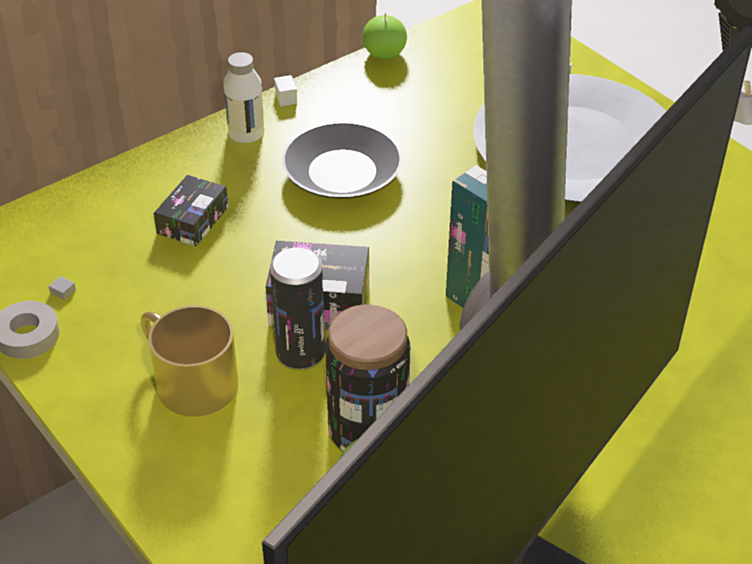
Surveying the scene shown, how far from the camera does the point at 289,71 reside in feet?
7.227

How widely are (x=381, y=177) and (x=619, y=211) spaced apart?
738 mm

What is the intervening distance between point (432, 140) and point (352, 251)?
0.299m

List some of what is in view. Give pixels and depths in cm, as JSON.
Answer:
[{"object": "plate", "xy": [342, 159], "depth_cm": 164.2}, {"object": "box", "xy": [191, 210], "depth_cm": 152.5}]

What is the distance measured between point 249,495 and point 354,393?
5.92 inches

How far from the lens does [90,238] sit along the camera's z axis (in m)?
1.540

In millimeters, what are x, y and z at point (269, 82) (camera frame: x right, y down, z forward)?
(-179, -335, 2187)

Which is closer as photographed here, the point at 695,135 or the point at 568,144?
the point at 695,135

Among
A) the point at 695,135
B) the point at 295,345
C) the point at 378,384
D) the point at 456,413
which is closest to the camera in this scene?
the point at 456,413

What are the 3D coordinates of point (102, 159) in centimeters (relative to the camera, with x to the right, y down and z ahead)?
(-42.9, -19.3, 205.3)

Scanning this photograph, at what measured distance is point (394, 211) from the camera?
1577 mm

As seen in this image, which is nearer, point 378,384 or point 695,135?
point 695,135

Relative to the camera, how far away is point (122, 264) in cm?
150.7

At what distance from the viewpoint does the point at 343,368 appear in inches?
48.13

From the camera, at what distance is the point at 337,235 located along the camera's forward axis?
1.545 m

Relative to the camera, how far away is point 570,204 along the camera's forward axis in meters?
1.587

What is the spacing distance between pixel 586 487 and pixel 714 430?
15.8cm

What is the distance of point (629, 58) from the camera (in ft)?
11.323
